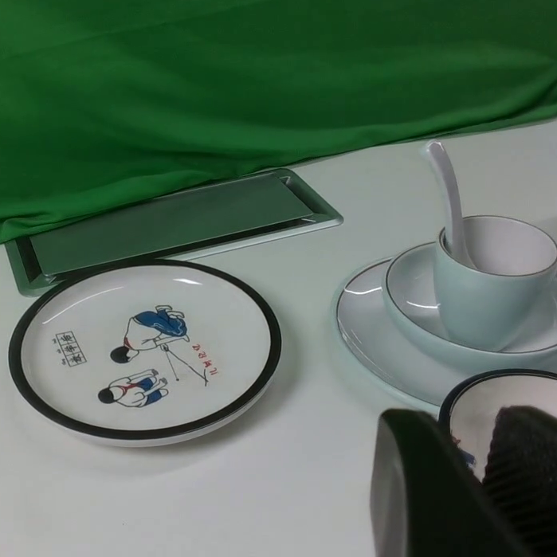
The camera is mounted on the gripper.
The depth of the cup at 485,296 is 450 mm.
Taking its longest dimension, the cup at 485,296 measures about 91 mm.
